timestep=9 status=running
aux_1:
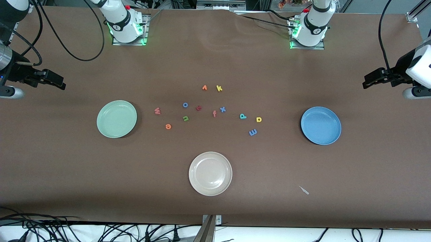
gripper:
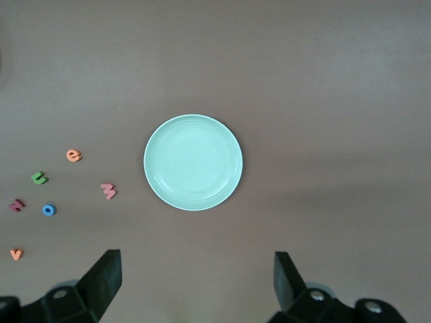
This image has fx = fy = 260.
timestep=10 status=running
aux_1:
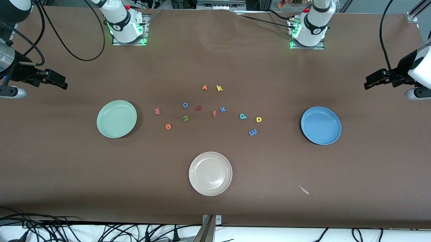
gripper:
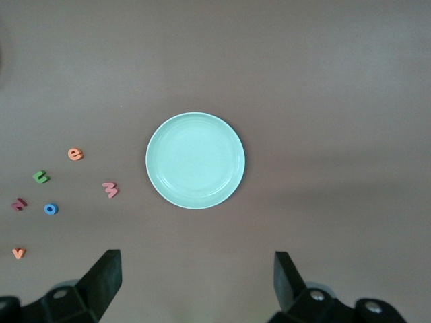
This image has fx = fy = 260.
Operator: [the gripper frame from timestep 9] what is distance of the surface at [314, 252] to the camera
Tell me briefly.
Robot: The depth is 58.6 cm.
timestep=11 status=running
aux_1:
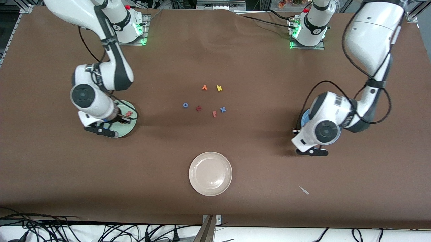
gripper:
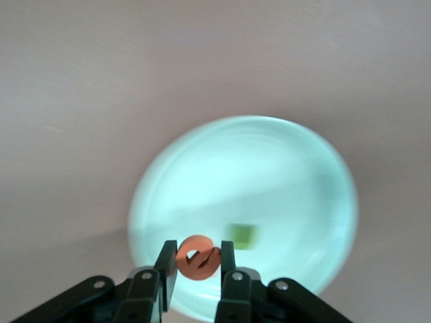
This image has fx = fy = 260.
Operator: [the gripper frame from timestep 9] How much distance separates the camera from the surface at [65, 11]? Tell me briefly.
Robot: It's roughly 49.3 cm from the lens.
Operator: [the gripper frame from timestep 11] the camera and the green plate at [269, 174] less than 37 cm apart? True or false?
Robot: True.
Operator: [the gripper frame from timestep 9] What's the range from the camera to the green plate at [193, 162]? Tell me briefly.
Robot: It's about 54.5 cm away.
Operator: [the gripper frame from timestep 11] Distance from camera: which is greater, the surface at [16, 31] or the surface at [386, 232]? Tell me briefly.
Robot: I think the surface at [386, 232].
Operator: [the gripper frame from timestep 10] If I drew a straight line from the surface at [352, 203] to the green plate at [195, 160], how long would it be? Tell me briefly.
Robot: Looks like 35.1 cm.
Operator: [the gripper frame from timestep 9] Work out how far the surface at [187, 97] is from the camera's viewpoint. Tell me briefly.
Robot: Close to 52.3 cm.
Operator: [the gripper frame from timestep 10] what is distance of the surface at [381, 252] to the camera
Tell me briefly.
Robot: It's about 58.5 cm away.
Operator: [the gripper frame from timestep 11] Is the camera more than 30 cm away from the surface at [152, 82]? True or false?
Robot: False.
